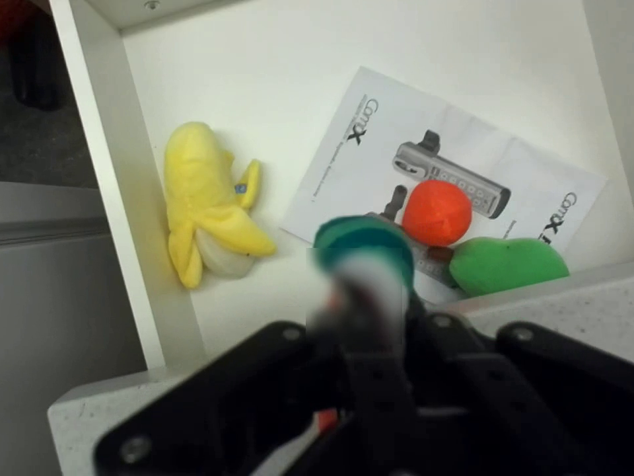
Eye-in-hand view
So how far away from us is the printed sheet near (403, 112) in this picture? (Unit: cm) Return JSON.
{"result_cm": 39.4}
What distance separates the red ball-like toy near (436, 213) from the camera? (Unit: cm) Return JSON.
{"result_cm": 35.3}
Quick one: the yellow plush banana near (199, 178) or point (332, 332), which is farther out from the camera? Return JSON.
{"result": "yellow plush banana near (199, 178)"}
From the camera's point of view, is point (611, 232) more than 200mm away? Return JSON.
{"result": true}
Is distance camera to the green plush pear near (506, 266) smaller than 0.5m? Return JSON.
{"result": true}
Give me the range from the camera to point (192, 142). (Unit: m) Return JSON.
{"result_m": 0.349}
